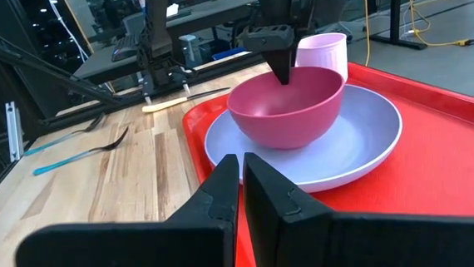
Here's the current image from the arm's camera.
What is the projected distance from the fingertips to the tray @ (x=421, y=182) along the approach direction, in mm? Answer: 136 mm
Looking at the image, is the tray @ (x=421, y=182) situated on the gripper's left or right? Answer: right
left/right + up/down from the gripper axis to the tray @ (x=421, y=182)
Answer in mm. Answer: right by 201 mm, down by 101 mm
